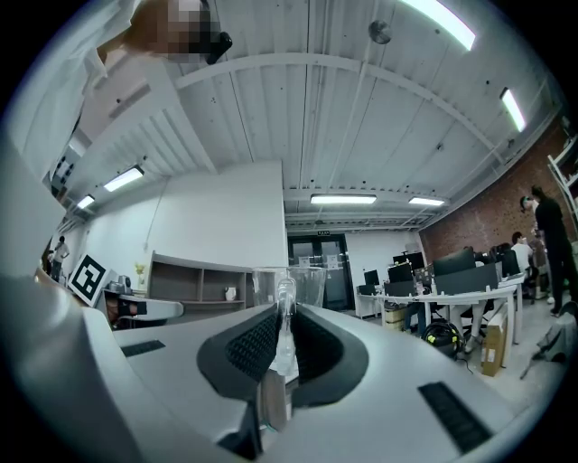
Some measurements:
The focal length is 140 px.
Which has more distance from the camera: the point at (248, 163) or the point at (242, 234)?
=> point at (248, 163)
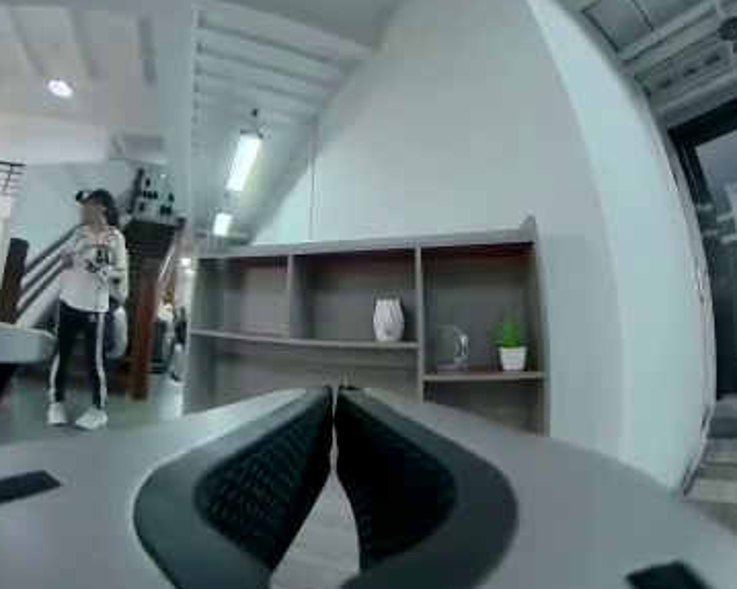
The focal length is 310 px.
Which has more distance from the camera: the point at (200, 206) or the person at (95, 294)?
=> point at (200, 206)
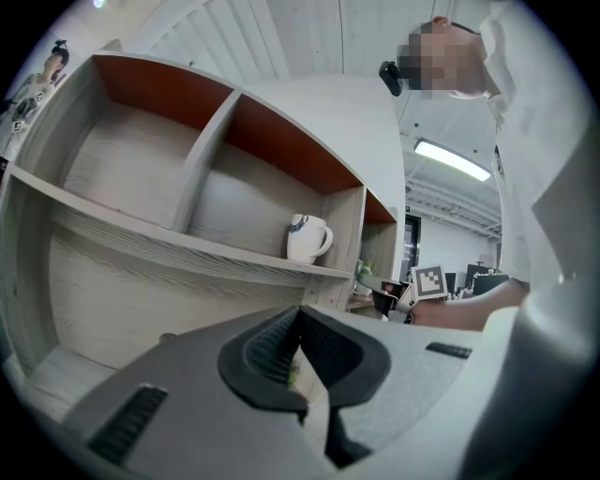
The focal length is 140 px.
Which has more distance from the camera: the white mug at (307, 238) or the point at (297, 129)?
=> white mug at (307, 238)
